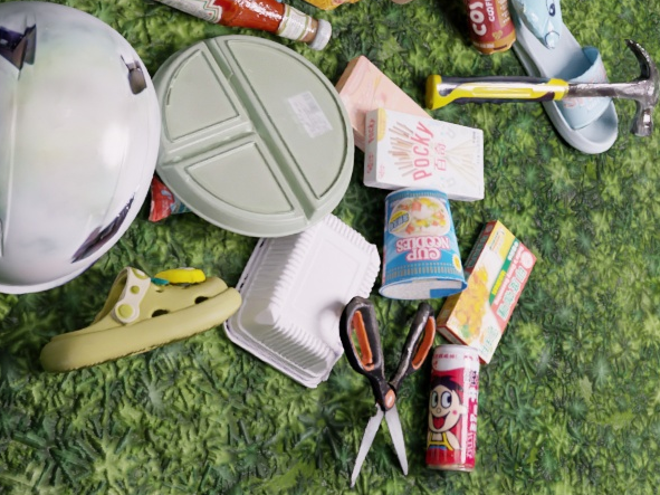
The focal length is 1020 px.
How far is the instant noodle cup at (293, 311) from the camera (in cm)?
106.0
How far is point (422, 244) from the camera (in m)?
1.090
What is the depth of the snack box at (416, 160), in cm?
117.4
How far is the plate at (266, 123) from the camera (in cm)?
104.6
